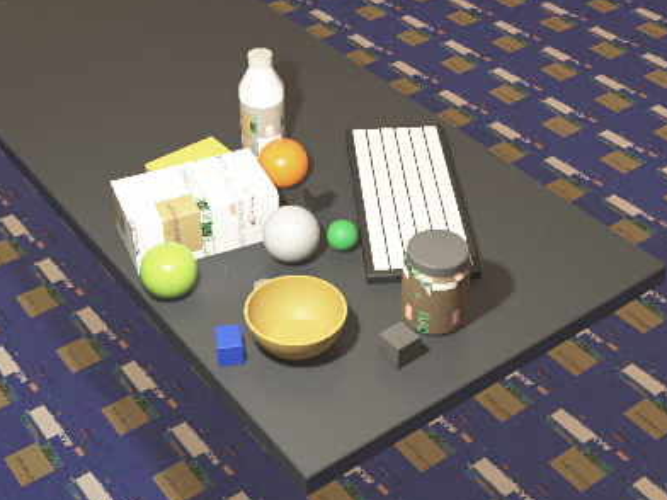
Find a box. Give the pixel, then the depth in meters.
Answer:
(196, 206), 1.239 meters

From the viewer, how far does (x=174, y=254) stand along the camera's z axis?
3.911 ft

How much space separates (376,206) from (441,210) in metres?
0.08

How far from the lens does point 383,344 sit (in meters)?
1.14

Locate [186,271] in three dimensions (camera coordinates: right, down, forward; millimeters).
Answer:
(-161, 23, 1192)

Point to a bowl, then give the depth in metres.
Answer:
(295, 315), 1.193 metres

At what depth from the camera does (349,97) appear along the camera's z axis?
1.55m

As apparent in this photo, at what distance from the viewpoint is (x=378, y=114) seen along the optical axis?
4.968 ft

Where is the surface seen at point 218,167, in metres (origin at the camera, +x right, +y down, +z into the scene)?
(-0.137, -0.099, 1.298)

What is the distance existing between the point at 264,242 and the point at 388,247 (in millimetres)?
144

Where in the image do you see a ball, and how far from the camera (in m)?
(291, 233), 1.226 m

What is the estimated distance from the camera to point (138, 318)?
251.0 cm

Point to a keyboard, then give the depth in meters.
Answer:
[402, 194], 1.345 meters

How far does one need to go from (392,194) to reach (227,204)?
22.2 cm

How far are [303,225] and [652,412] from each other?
52.38 inches

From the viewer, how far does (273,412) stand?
3.595ft

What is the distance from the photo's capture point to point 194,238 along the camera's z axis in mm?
1255

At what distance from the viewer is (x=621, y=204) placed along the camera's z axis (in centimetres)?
284.7
